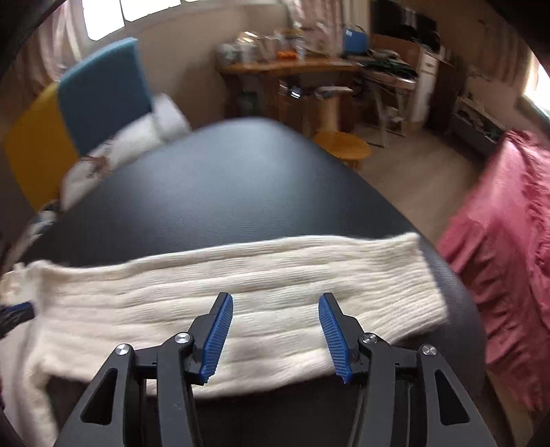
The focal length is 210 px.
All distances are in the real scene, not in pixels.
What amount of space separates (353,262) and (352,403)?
108 millimetres

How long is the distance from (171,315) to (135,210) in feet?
0.509

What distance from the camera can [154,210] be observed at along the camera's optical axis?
0.720 ft

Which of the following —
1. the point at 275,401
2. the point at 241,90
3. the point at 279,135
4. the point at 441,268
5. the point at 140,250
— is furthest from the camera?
the point at 241,90

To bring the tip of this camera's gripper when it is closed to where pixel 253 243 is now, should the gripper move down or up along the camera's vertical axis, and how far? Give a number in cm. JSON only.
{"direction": "up", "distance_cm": 3.3}

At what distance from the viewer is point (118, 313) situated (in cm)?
15.1

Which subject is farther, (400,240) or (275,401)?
(400,240)

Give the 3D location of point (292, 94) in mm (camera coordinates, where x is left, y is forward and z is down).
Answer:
(-75, 713, -599)

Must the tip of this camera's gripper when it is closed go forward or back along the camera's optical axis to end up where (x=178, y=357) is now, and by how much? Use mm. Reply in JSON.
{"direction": "back", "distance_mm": 65}

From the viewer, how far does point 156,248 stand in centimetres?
18.9

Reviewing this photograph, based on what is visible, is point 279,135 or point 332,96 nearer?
point 279,135

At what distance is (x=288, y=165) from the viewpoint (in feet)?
0.778

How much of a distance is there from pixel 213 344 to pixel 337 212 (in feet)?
0.516

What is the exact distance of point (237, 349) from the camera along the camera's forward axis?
0.133m

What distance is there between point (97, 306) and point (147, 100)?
2.679 feet

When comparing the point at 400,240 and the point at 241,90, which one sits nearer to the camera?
the point at 400,240

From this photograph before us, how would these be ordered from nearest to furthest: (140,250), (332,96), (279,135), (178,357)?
(178,357) → (140,250) → (279,135) → (332,96)

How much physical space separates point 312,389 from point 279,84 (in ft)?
2.847

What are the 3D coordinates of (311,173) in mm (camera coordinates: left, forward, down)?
(-41, 225, -75)

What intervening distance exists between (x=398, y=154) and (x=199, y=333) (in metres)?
1.377

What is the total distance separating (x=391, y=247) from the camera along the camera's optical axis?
16.3 cm

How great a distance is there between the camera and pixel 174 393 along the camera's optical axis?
0.154ft

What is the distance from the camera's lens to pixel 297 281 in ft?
0.516

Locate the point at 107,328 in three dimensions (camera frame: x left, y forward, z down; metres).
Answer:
(0.159, 0.141, 0.083)

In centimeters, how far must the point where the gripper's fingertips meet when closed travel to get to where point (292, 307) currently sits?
2.4

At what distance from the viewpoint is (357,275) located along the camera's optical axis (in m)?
0.154

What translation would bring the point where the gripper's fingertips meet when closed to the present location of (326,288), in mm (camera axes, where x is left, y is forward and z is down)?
(-38, 22, -1)
